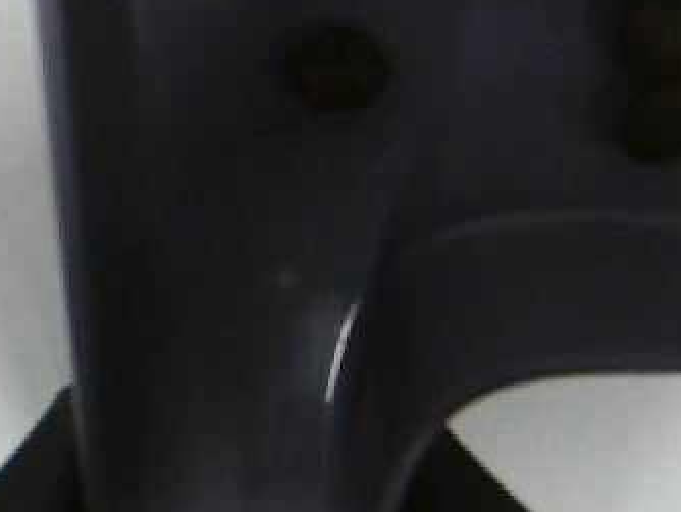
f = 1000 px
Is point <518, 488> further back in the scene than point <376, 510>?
Yep
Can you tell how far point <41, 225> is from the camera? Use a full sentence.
The range from the camera to point <41, 225> is 11.9 centimetres.
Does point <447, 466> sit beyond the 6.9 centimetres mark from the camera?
Yep
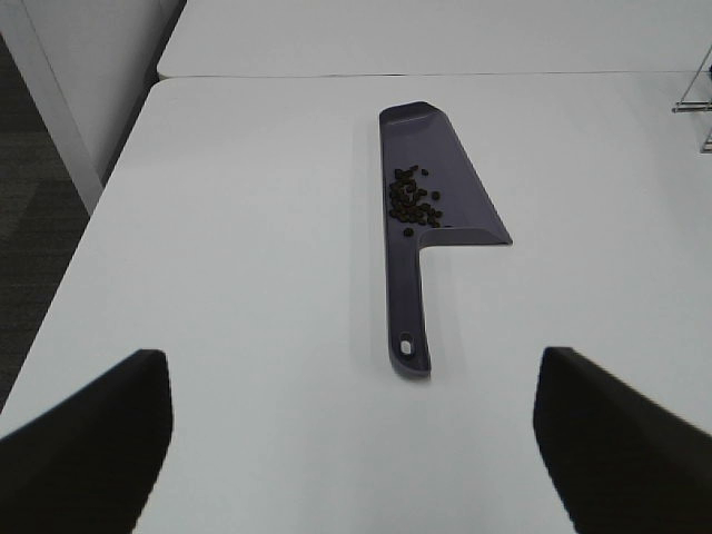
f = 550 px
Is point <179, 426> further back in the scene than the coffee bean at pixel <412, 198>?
Nope
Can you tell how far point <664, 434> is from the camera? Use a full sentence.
The range from the camera to point <664, 434> is 8.3 centimetres.
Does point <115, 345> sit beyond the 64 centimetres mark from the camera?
Nope
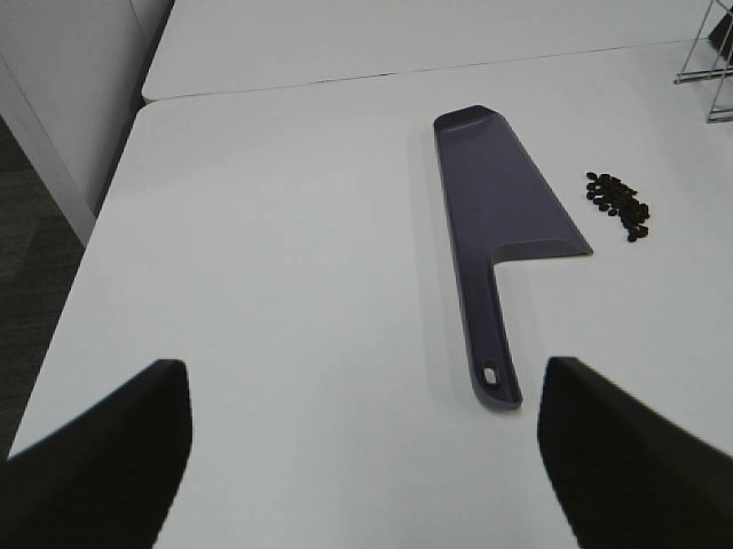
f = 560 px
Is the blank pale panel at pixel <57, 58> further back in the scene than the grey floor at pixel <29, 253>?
Nope
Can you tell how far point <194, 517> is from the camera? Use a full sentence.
The range from the camera to point <194, 517> is 35.8 centimetres.
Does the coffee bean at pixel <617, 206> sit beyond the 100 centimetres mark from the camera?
Nope
